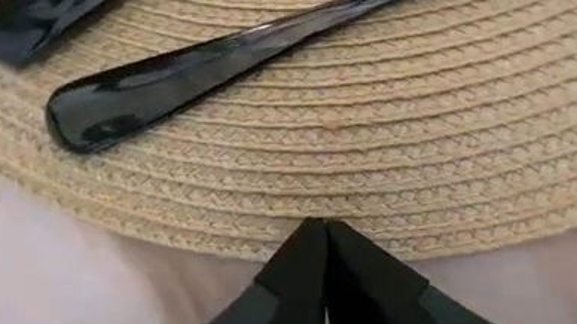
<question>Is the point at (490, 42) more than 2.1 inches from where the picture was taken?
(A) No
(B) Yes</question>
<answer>B</answer>
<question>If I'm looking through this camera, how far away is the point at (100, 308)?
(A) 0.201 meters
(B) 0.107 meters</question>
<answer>B</answer>
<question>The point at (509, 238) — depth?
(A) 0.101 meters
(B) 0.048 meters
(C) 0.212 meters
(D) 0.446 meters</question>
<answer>A</answer>
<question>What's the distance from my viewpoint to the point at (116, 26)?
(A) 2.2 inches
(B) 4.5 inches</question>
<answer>B</answer>
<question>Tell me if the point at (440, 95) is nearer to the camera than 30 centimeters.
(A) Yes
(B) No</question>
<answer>A</answer>
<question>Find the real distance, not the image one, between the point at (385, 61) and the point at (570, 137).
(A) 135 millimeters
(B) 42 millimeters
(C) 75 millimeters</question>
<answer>B</answer>
